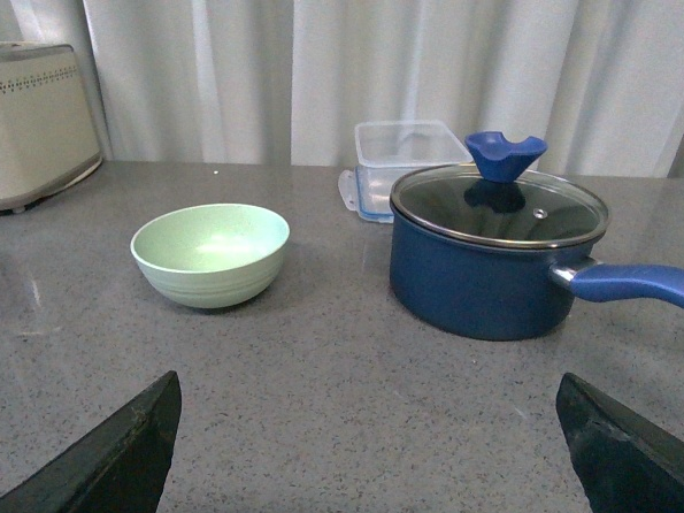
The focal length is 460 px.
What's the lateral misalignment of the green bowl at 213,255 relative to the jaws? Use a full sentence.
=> The left-right offset of the green bowl at 213,255 with respect to the end effector is 115 millimeters to the left.
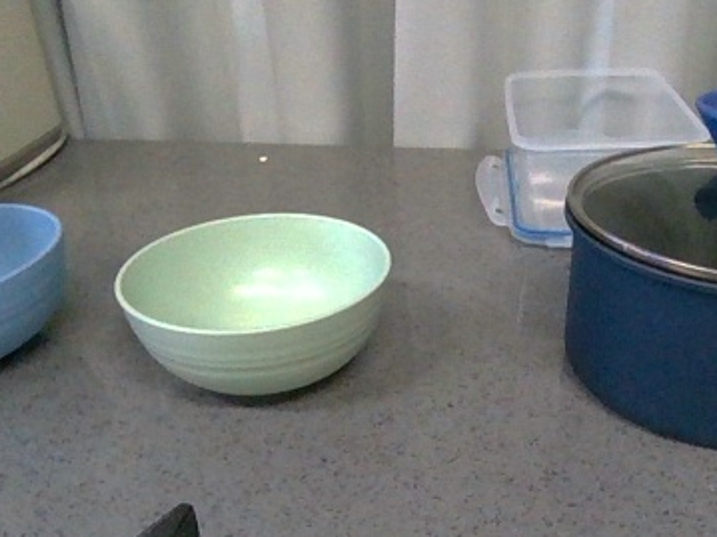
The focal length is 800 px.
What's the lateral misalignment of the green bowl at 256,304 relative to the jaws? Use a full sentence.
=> The left-right offset of the green bowl at 256,304 with respect to the end effector is 115 millimeters to the left.
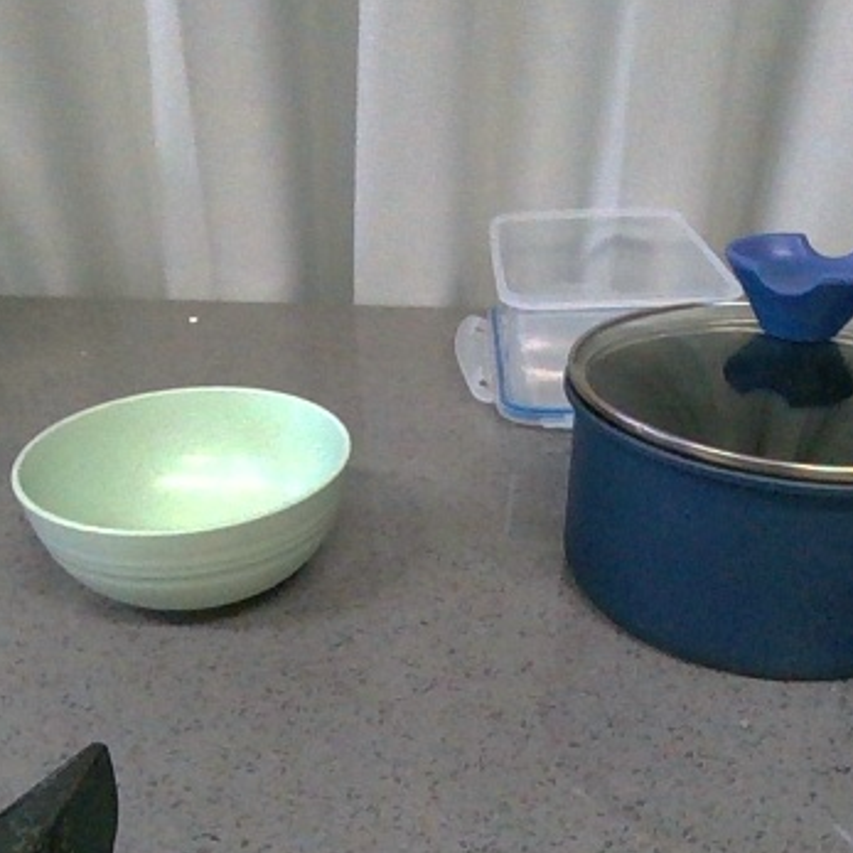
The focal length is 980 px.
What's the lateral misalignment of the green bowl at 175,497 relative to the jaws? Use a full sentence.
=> The left-right offset of the green bowl at 175,497 with respect to the end effector is 120 millimeters to the left.
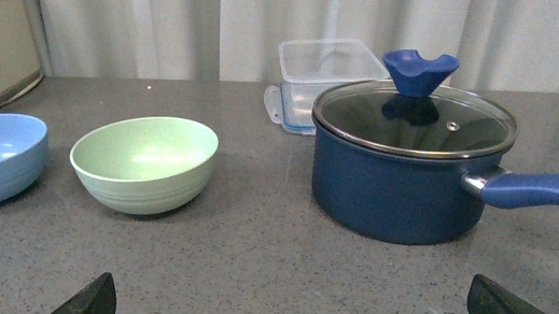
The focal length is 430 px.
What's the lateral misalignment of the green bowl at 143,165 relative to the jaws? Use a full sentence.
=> The left-right offset of the green bowl at 143,165 with respect to the end effector is 117 millimeters to the left.
